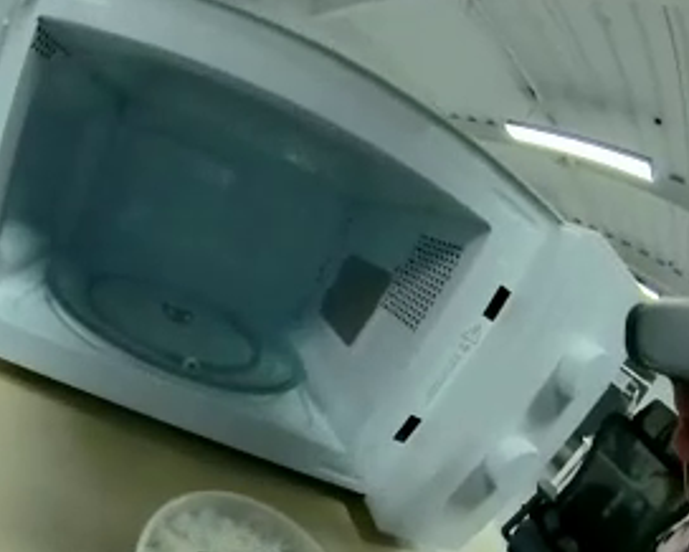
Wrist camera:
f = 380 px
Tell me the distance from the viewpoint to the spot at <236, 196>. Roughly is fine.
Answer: It's 0.42 m away.
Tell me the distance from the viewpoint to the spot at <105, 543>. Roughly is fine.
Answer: It's 0.13 m away.
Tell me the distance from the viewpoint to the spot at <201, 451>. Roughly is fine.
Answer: It's 0.24 m away.
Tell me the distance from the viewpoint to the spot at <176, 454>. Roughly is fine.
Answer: It's 0.22 m away.
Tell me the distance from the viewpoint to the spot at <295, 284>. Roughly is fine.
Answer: It's 0.46 m away.
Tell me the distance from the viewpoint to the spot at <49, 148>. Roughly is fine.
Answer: It's 0.25 m away.
